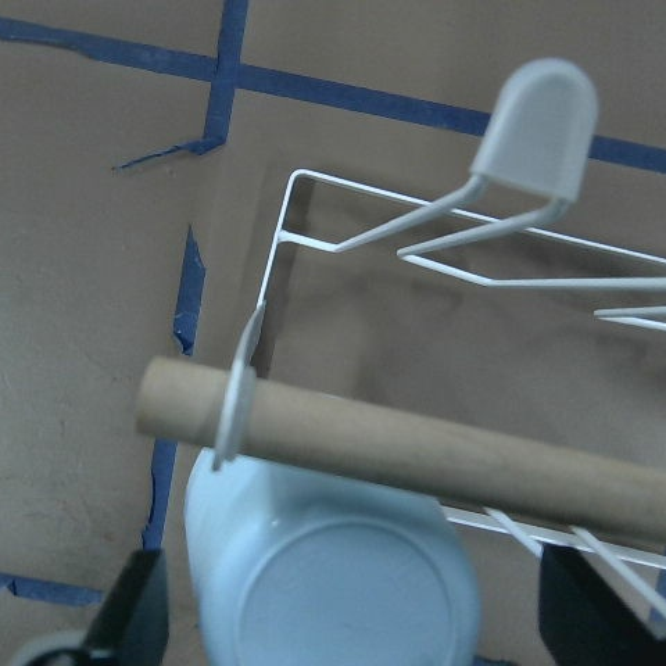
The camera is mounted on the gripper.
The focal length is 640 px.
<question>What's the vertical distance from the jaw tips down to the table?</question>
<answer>127 mm.</answer>
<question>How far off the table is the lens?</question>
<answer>279 mm.</answer>
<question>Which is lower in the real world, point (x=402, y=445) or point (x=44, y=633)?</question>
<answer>Point (x=44, y=633).</answer>
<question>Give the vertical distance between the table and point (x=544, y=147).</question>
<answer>156 mm.</answer>
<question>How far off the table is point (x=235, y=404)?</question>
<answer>176 mm.</answer>
